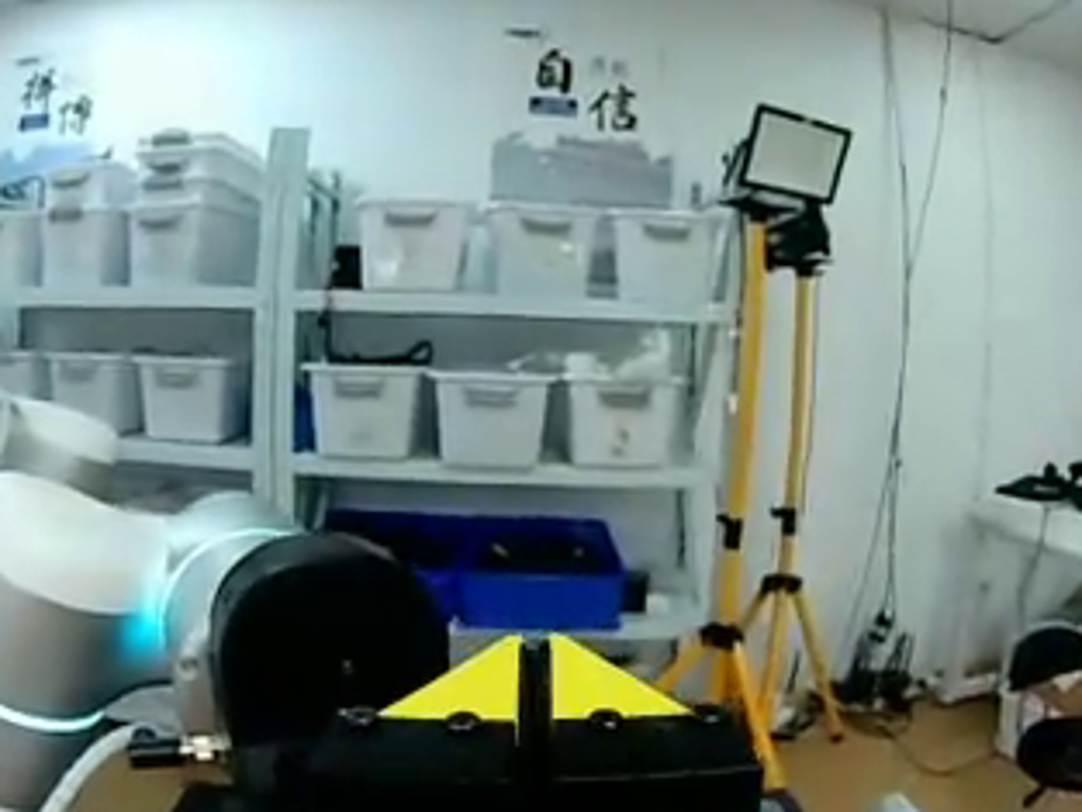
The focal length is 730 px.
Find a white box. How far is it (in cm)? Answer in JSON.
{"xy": [361, 402], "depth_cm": 173.5}
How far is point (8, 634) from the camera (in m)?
0.234
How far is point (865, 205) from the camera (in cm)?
239.0
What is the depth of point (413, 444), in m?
1.811
